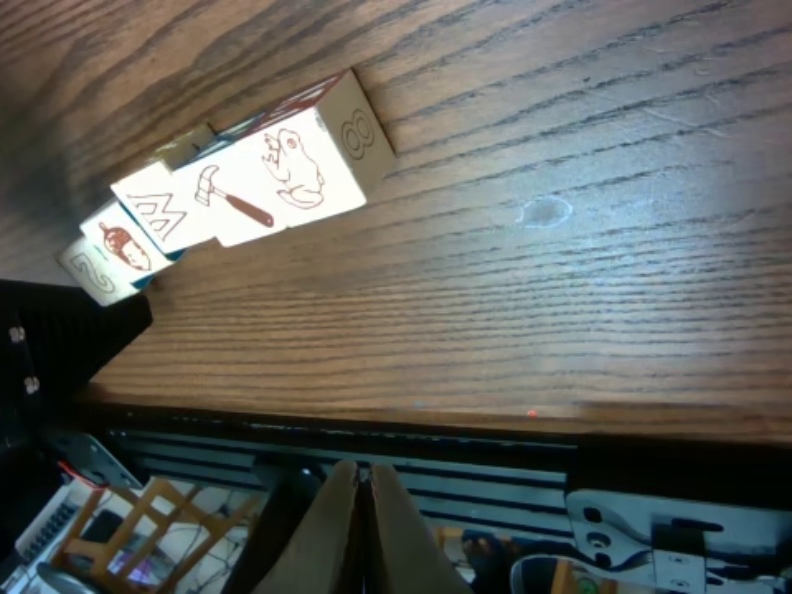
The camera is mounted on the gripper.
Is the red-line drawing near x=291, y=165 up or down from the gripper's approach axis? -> Move the gripper up.
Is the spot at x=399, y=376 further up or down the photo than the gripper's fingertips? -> The spot at x=399, y=376 is further up in the photo.
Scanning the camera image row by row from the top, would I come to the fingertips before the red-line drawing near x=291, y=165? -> No.
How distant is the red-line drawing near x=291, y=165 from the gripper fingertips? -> It's 9.1 cm.
